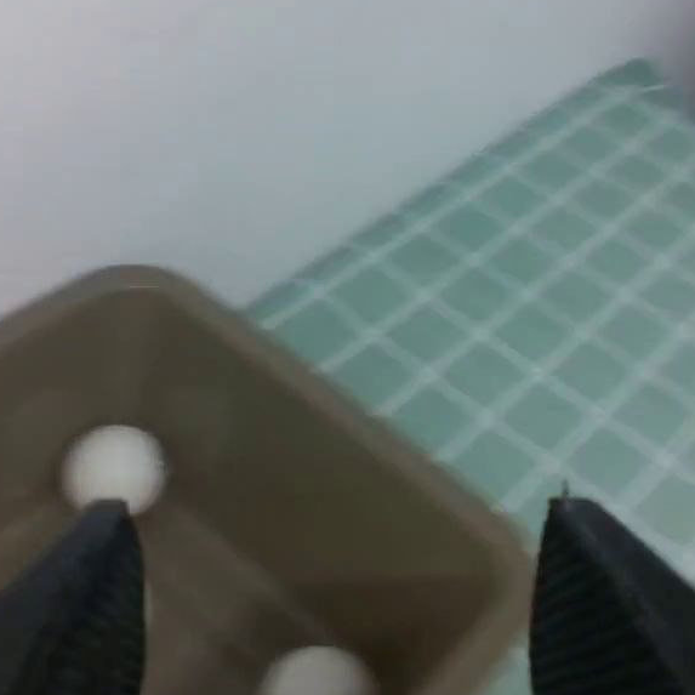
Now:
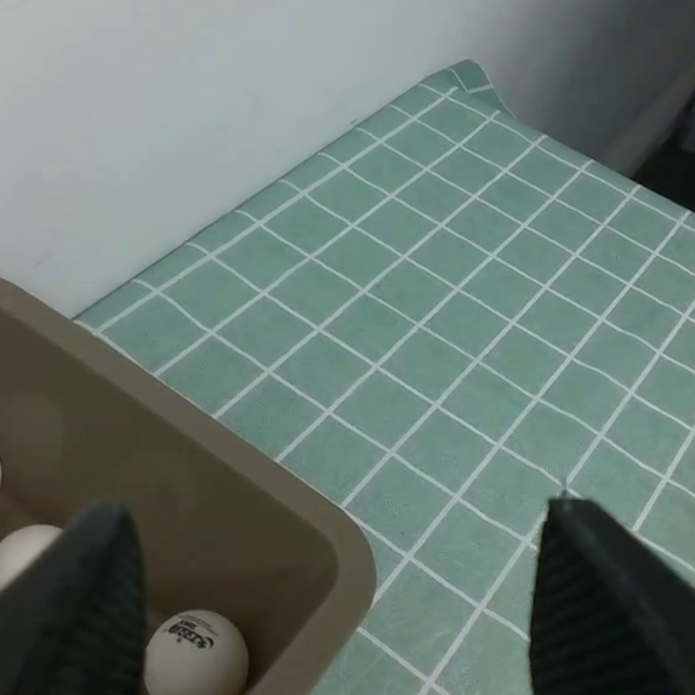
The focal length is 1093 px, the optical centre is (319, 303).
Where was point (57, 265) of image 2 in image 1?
[222, 261]
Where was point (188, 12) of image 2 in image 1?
[359, 8]
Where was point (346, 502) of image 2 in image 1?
[505, 508]
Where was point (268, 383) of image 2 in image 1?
[429, 384]
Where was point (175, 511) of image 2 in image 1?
[339, 512]
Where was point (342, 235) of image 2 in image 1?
[505, 237]
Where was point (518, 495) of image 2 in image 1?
[691, 513]
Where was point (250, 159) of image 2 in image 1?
[411, 158]
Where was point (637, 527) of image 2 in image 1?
out of view
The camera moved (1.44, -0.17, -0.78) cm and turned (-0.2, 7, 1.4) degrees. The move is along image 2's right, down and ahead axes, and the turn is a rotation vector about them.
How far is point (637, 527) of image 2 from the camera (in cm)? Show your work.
Match in image 1: out of view, so can't triangulate
Depth by eye ≈ 55.7 cm
